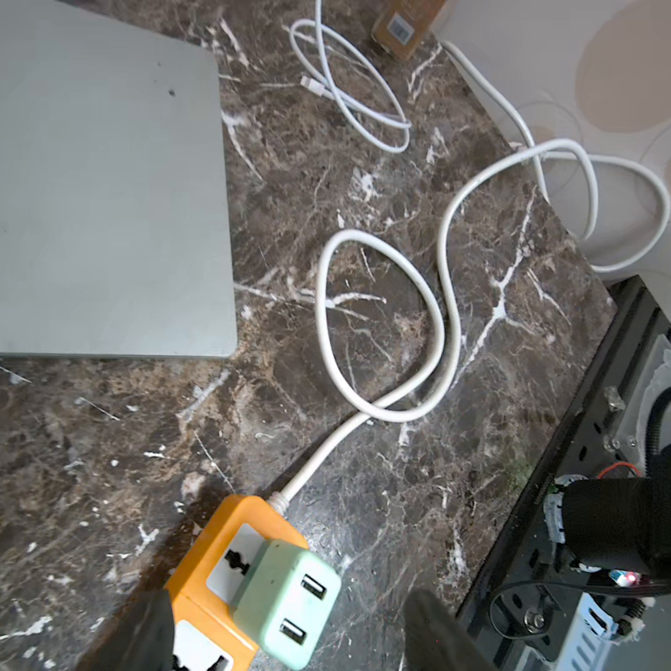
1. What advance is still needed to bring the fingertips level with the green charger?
roughly 6 centimeters
